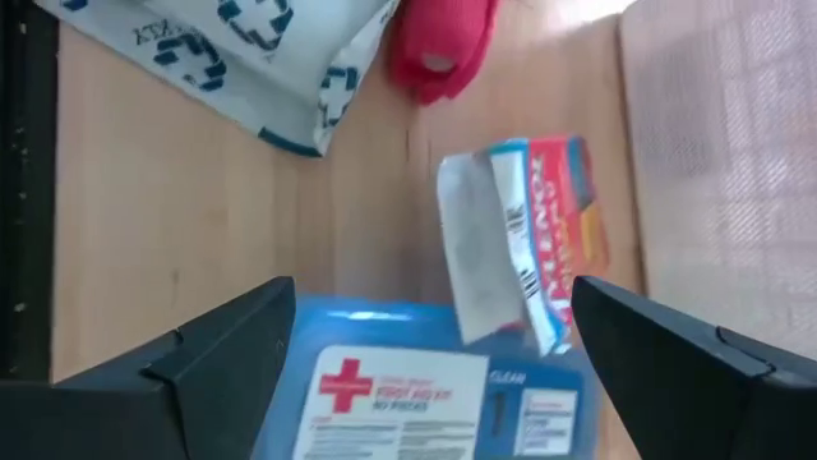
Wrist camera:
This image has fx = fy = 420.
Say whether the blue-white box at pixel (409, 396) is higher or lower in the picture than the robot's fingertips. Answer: Lower
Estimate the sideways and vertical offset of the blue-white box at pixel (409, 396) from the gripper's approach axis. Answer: Left by 10 millimetres, down by 53 millimetres
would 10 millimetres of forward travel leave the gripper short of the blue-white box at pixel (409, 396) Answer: Yes
